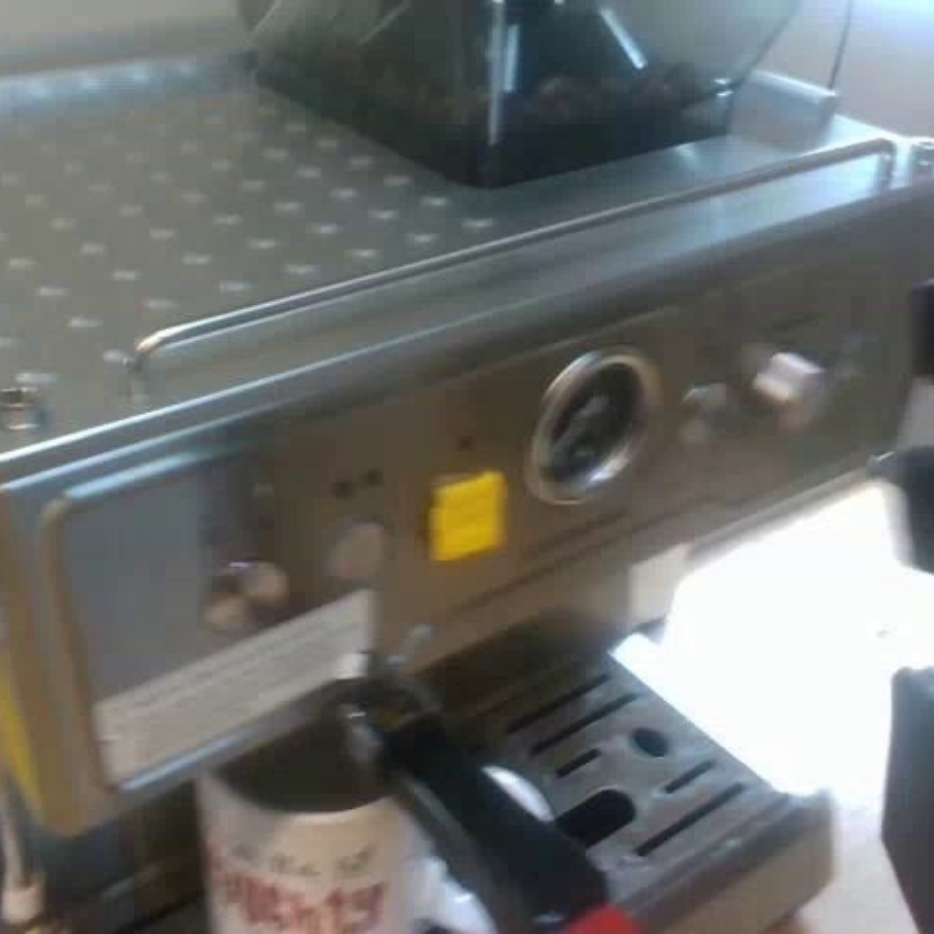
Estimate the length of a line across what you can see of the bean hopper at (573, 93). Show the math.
Real size ~ 14.0 cm
Endpoints: (283, 93), (732, 93)
Apparent size = 732 - 283 = 449 px
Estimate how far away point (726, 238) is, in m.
0.294
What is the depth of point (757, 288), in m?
0.311
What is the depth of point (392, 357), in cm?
24.6
